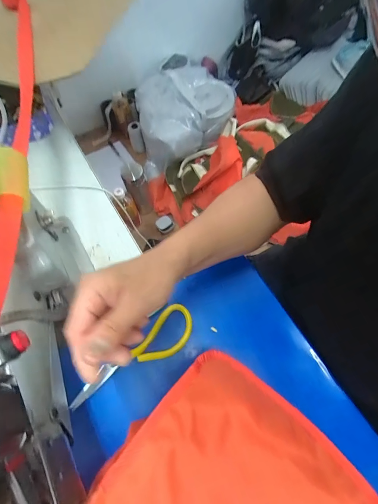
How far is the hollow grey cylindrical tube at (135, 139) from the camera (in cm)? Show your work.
Edges: (132, 121), (139, 153)
Actual size ≈ 13.7 cm
Size in pixels = √((139 - 132)² + (153 - 121)²) = 33 px
Focal length ≈ 270 px
Distance = focal length · actual size / size in pixels = 270 · 13.7 / 33 = 112.1 cm
